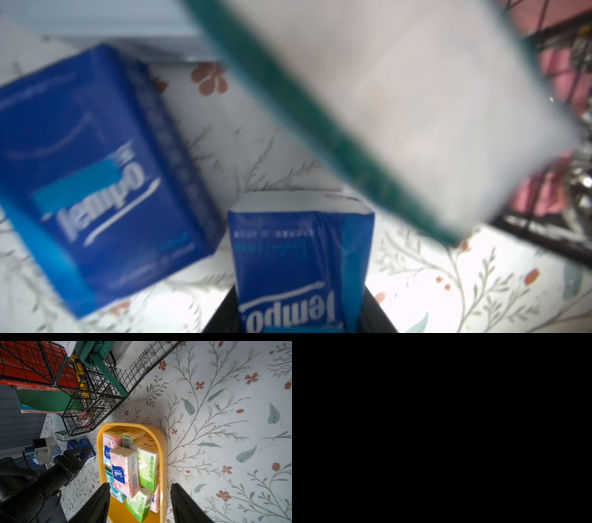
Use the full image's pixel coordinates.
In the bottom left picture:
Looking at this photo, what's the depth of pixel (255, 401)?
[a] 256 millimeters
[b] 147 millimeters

[b]

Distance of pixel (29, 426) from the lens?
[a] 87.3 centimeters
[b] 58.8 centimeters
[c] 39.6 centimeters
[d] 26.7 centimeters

[b]

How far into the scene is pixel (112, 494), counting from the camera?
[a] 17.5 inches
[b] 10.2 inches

[b]

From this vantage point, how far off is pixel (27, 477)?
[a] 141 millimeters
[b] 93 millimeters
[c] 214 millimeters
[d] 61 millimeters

[c]

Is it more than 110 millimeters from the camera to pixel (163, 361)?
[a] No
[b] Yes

[b]

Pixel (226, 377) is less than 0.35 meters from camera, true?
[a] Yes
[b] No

[a]

